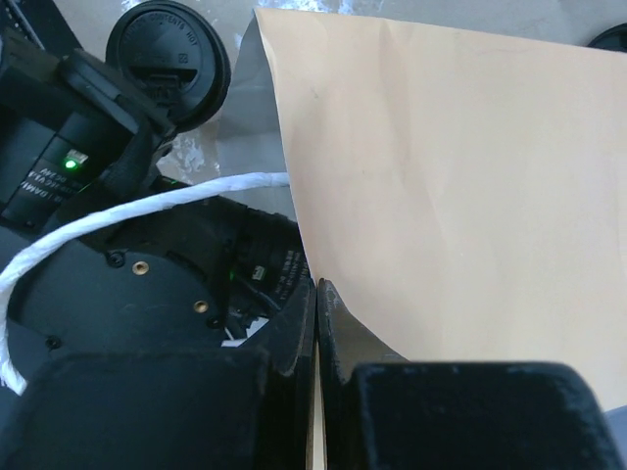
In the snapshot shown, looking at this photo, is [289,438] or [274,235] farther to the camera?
[274,235]

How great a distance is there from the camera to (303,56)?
0.520ft

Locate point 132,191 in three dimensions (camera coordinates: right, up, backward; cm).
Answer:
(-7.9, 2.1, -16.1)

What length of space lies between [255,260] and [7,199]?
4.25 inches

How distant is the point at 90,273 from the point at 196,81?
200 mm

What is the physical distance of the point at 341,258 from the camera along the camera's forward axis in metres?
0.162

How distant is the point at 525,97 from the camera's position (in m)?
0.202

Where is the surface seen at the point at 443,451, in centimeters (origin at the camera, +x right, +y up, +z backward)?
(0.9, -1.6, -2.9)

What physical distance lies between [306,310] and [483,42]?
0.175 m

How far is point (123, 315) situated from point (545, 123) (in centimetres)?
22.1

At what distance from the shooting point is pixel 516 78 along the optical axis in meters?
0.201

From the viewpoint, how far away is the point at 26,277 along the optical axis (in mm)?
116

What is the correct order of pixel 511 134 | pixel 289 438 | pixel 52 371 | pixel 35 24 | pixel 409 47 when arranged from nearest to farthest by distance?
pixel 52 371
pixel 289 438
pixel 409 47
pixel 511 134
pixel 35 24

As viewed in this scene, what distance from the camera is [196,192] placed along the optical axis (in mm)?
146

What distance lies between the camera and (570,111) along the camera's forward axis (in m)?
0.211

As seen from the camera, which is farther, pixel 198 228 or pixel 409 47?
pixel 409 47

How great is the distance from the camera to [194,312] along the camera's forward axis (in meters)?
0.125

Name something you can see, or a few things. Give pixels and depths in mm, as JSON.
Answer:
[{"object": "round black lid", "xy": [167, 64], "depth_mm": 271}]
